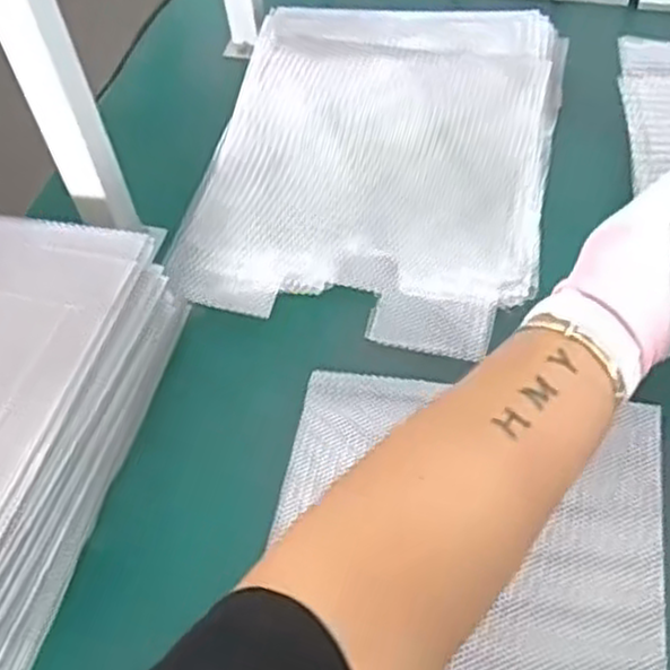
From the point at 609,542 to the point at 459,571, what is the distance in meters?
0.217

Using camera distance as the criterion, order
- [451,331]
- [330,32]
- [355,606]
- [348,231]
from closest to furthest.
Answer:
[355,606] < [451,331] < [348,231] < [330,32]

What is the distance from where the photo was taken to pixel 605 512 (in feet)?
1.806

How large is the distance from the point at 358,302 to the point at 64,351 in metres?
0.239

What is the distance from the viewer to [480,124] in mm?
720

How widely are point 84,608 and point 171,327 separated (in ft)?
0.653

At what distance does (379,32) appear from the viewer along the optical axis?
81.4 centimetres

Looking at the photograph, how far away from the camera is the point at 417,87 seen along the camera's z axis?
2.489 ft

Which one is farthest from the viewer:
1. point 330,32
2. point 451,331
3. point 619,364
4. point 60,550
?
point 330,32

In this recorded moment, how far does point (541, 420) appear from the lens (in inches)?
15.73

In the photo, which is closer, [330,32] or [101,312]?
[101,312]

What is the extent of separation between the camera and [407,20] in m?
0.830

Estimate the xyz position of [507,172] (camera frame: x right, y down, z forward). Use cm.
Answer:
(13.9, -13.1, 69.1)

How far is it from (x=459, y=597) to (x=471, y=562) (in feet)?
0.051

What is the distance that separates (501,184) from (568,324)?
280 mm

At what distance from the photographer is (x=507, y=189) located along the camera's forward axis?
0.683 metres

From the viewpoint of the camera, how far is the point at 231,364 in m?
0.667

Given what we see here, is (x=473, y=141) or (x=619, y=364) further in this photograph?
(x=473, y=141)

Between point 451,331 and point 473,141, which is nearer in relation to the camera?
point 451,331

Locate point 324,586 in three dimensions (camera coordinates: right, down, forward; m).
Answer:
(-0.004, 0.098, 0.335)

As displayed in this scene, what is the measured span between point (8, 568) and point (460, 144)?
46.3cm

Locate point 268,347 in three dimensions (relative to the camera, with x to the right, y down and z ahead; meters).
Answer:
(-0.052, 0.010, 0.674)

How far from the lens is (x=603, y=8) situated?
35.61 inches
